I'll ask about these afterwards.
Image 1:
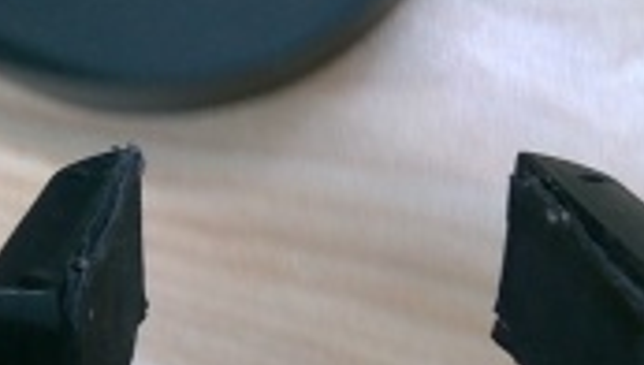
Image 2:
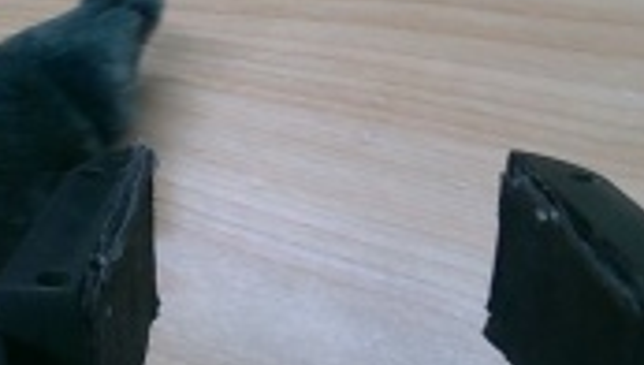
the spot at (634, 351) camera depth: 7.6 cm.
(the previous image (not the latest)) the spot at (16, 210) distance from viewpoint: 18.5 cm.
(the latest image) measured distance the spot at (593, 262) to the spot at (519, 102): 9.9 cm.
